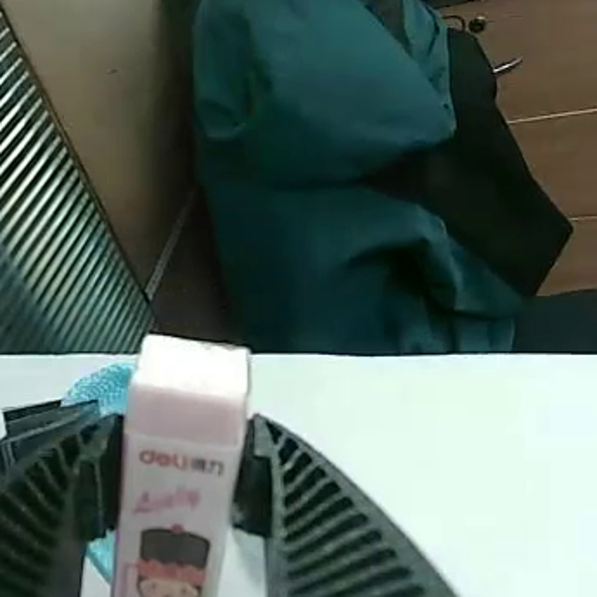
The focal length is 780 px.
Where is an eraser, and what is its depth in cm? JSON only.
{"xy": [187, 388], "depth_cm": 12.3}
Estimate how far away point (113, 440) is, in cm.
13.0
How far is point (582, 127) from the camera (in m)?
1.146
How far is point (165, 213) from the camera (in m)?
1.326
